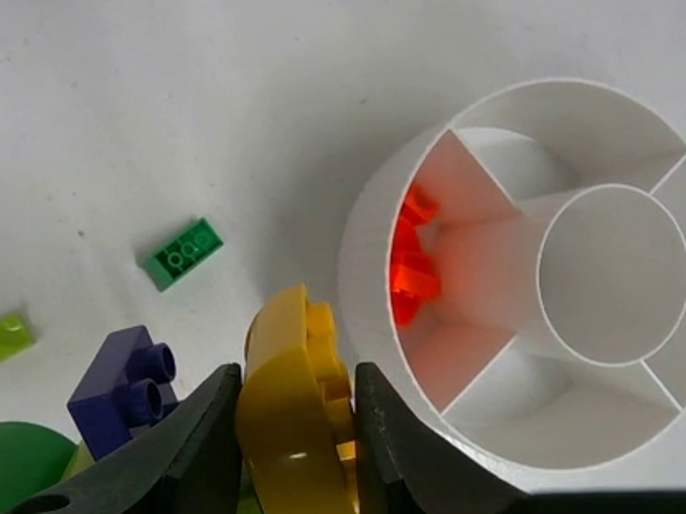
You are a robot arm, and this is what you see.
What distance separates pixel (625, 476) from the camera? I'd say 14.1 inches.
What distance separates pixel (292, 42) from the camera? I'd say 12.5 inches.
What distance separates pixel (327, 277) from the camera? I'd say 12.5 inches.
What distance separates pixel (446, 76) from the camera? I'd say 13.3 inches.
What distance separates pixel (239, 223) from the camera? I'd say 12.1 inches.
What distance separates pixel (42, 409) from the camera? I'd say 11.0 inches.
